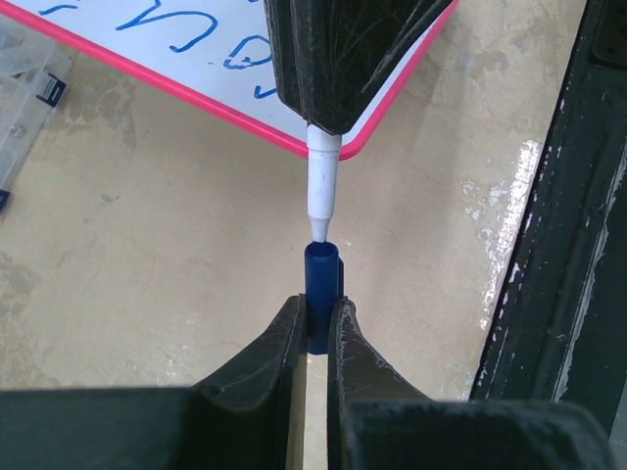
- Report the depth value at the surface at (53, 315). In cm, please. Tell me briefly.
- The surface at (53, 315) sits 40.2 cm from the camera.
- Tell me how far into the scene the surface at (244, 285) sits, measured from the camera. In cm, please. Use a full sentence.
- In this image, the depth of the surface at (244, 285) is roughly 38.2 cm.
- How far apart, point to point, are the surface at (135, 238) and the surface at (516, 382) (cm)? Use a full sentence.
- The Euclidean distance from the surface at (135, 238) to the surface at (516, 382) measures 36.0 cm.
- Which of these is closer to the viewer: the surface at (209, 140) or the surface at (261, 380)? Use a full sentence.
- Depth-wise, of the surface at (209, 140) and the surface at (261, 380), the nearer is the surface at (261, 380).
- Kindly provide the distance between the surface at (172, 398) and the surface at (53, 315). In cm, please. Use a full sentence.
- Taking depth into account, the surface at (172, 398) and the surface at (53, 315) are 43.7 cm apart.
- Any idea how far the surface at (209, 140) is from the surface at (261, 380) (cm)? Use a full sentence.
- The direct distance between the surface at (209, 140) and the surface at (261, 380) works out to 35.6 cm.
